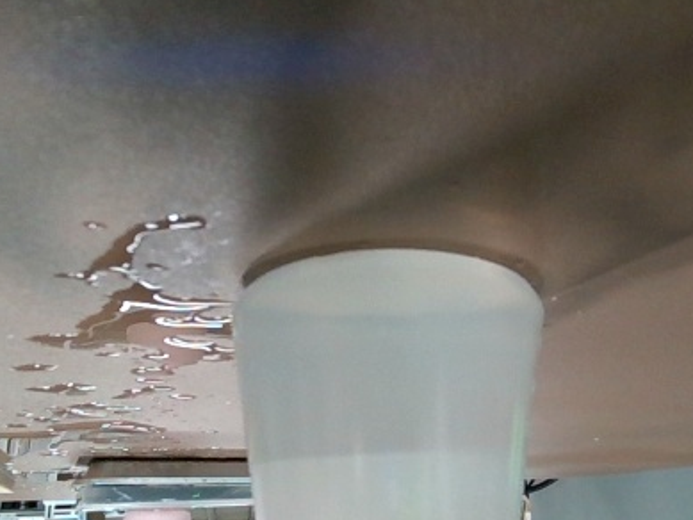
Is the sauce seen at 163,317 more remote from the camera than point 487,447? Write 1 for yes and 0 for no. 1
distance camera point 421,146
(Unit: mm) approx. 96 millimeters
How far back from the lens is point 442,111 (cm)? approx. 8.8 centimeters
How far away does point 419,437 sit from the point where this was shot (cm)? approx. 11.9 centimeters
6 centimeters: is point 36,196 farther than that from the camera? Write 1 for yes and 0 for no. 1
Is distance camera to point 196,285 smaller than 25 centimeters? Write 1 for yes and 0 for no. 1
